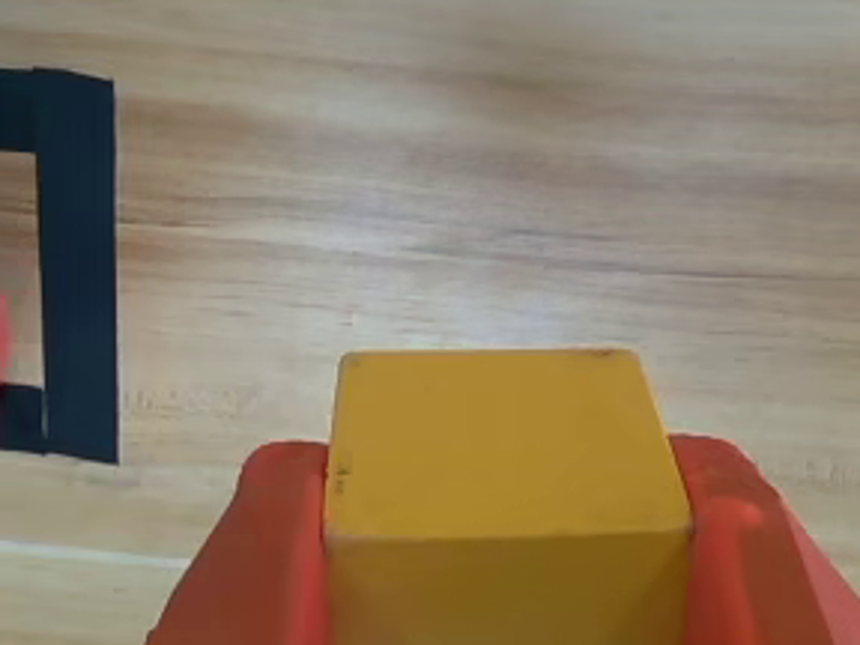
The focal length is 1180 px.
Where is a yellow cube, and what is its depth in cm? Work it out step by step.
Pixel: (512, 524)
Edges: (329, 559), (688, 559)
Span in the image = 688 - 329 = 359 px
True span: about 3.9 cm
Distance from the camera = focal length * true span / span in the image = 1180 * 3.9 / 359 = 12.8 cm
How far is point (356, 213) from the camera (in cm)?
29.0
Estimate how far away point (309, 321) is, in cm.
30.1
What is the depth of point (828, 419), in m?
0.30
